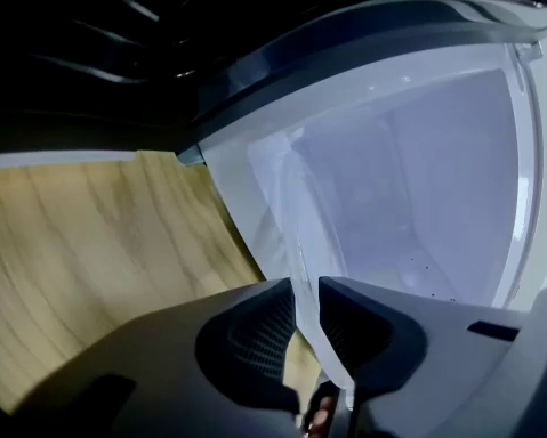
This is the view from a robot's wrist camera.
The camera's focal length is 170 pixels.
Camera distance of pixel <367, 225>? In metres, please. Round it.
That's 0.34 metres.

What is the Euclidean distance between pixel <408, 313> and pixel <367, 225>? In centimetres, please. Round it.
Close to 32 centimetres.

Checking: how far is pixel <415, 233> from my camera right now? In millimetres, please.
Depth: 286 millimetres.

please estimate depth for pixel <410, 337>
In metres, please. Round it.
Around 0.04 metres.

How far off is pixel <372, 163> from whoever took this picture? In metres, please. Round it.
Depth: 0.28 metres.

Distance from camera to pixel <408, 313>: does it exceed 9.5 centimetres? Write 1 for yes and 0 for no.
0

